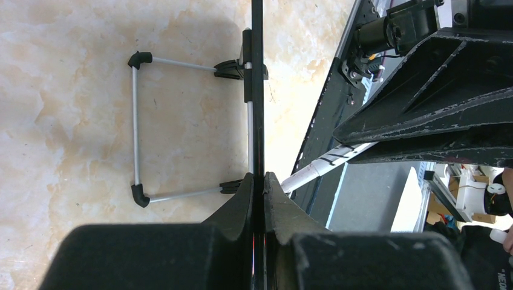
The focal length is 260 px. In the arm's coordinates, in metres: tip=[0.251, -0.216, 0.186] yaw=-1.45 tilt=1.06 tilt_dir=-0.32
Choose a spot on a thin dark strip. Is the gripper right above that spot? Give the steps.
Thin dark strip: pixel (258, 90)
Going straight down, the gripper lands at: (164, 167)
Gap right in the picture ≈ -0.015 m (measured parallel to the ground, though from here the point appears right of the landing spot)
Gap up in the picture ≈ 0.045 m
Picture right, in the arm's axes = (cos(yaw), sin(yaw)) = (cos(-1.45), sin(-1.45)) = (0.121, -0.993)
Picture up, in the arm's axes = (-sin(yaw), cos(yaw)) = (0.993, 0.121)
Move = gap right × picture right + gap up × picture up = -0.015 × (0.121, -0.993) + 0.045 × (0.993, 0.121) = (0.043, 0.020) m
Goal = tip + move = (0.251, -0.216) + (0.043, 0.020) = (0.294, -0.196) m
Distance to move = √(0.043² + 0.020²) = 0.047 m
Lined up (within 0.02 m)? 0.047 ≥ 0.02, so no
